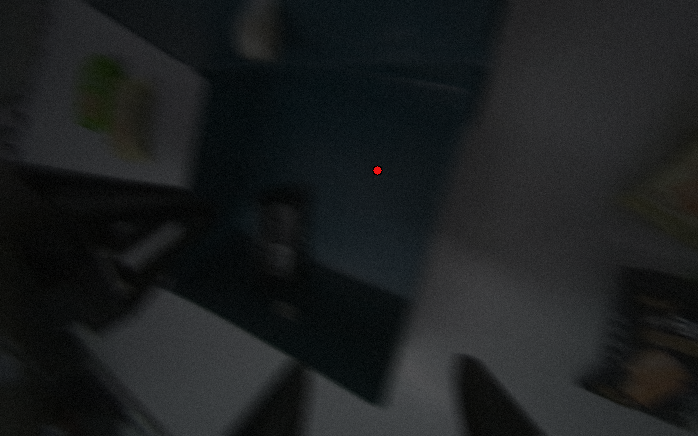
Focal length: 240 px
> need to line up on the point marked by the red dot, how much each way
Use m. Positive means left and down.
[-0.013, -0.034]
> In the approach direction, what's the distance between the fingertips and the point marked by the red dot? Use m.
0.136
